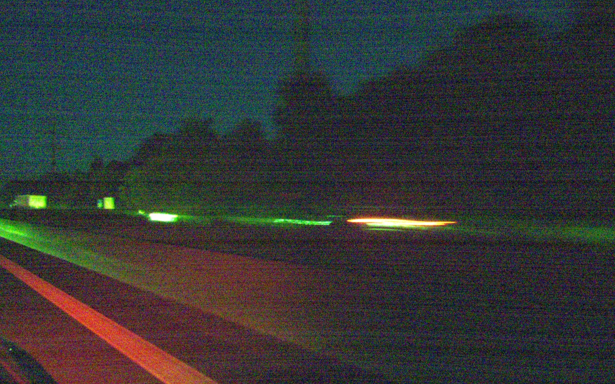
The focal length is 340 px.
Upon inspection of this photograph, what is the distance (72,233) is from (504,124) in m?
24.1

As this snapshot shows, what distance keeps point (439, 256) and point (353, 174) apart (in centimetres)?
3109

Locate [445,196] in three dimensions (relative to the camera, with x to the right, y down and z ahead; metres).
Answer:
(9.84, 0.32, 24.58)

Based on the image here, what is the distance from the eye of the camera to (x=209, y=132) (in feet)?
197

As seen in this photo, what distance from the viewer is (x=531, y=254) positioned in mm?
2630

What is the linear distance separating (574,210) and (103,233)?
2381 centimetres

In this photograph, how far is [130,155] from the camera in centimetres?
7214

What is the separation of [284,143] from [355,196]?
14.0 metres

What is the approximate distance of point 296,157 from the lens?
39.0m

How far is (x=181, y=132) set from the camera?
59505 millimetres

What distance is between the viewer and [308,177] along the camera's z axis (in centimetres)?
3630

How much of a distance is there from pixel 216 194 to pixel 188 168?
7.91 m

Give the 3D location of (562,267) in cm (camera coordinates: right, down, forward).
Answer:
(178, 51, 240)

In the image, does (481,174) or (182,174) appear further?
(182,174)

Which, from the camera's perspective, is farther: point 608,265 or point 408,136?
point 408,136

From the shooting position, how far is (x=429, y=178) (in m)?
26.7

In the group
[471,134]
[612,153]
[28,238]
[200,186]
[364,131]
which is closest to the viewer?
[28,238]

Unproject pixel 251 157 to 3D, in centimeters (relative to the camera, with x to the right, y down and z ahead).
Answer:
(-776, -458, 4726)

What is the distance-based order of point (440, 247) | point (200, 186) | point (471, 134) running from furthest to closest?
point (200, 186) > point (471, 134) > point (440, 247)

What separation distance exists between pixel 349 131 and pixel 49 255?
1181 inches

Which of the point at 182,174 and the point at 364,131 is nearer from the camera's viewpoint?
the point at 364,131

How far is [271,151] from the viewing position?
145 feet

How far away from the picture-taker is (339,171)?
3426 centimetres
